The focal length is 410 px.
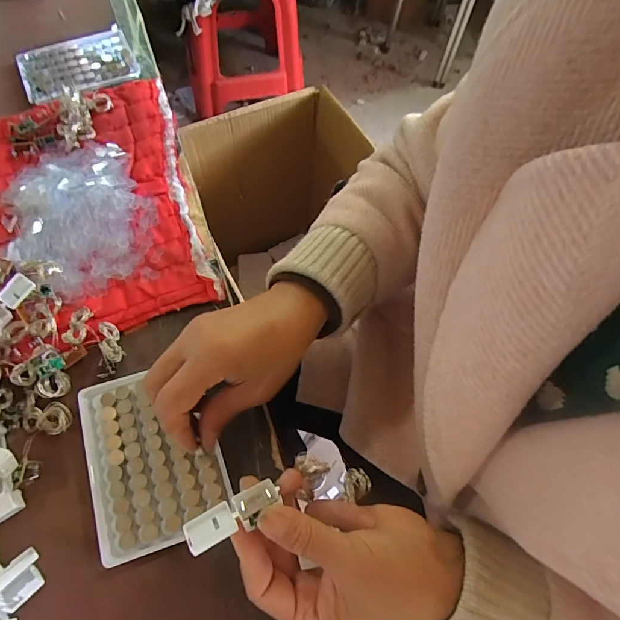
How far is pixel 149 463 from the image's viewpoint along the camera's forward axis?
0.945 feet

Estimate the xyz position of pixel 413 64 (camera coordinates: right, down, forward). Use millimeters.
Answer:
(397, -959, 1755)

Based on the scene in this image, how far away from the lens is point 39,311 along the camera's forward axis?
1.094ft

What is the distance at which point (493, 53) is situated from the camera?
0.212 metres

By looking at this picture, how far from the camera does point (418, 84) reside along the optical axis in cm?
163.9

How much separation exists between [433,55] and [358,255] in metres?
1.691

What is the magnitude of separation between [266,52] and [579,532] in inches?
77.94

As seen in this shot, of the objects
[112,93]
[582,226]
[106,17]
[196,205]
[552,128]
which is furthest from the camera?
[106,17]

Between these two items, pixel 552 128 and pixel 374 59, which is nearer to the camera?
pixel 552 128

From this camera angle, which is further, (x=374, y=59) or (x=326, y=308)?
(x=374, y=59)

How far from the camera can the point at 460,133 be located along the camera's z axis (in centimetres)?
22.5

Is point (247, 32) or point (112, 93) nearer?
point (112, 93)

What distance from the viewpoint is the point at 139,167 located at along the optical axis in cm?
42.7

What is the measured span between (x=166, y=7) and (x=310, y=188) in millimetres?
1274

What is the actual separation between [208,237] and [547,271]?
0.298 meters

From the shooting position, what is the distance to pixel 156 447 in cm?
28.9

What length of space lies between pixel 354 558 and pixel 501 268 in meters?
0.162

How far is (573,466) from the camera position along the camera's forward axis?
0.623ft

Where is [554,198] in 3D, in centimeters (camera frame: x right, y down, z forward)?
(9.5, -4.3, 17.6)

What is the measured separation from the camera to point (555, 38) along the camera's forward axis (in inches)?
7.55

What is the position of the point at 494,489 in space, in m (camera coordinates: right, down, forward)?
(0.103, 0.102, 0.235)

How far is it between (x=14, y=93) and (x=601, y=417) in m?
0.601

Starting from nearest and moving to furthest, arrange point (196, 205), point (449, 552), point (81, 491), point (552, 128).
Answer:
1. point (552, 128)
2. point (449, 552)
3. point (81, 491)
4. point (196, 205)
